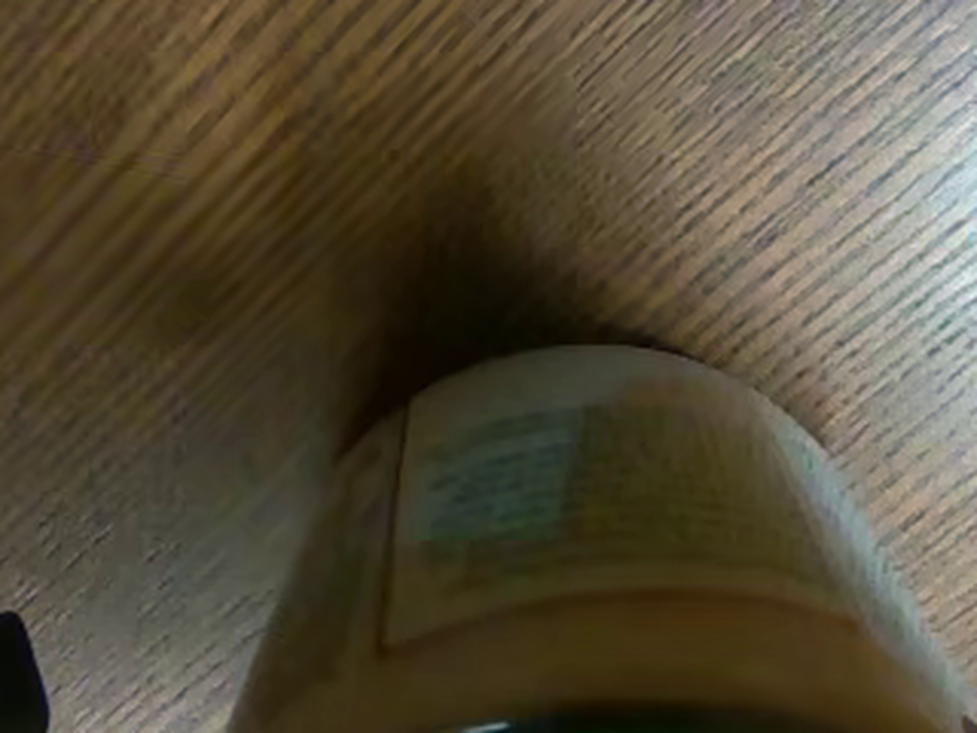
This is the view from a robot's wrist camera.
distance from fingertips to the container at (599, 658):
1.4 inches.
